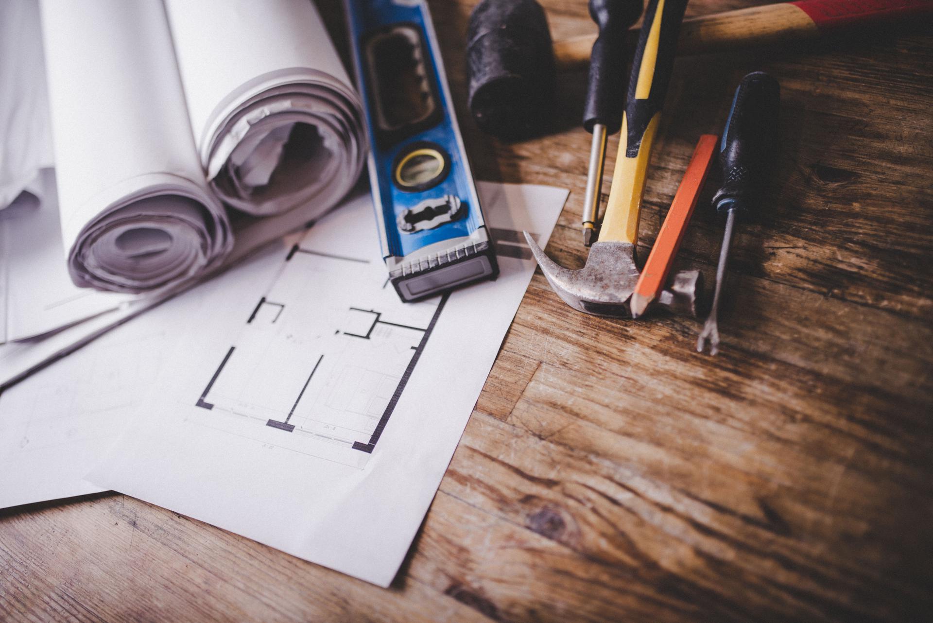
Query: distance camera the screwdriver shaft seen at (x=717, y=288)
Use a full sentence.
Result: The z-distance from the camera to the screwdriver shaft seen at (x=717, y=288) is 0.338 m.
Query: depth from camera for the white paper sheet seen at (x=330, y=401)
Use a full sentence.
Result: The scene depth at the white paper sheet seen at (x=330, y=401) is 0.386 m.
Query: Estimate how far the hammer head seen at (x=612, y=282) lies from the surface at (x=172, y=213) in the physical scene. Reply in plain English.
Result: Straight-line distance, the surface at (x=172, y=213) to the hammer head seen at (x=612, y=282): 0.283 m.
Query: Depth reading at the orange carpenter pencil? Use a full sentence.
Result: The range from the camera to the orange carpenter pencil is 0.344 m.
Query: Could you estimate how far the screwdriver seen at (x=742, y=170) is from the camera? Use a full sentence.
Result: From the look of it, the screwdriver seen at (x=742, y=170) is 0.351 m from the camera.
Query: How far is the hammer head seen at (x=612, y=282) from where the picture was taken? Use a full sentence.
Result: The distance from the camera to the hammer head seen at (x=612, y=282) is 0.341 m.
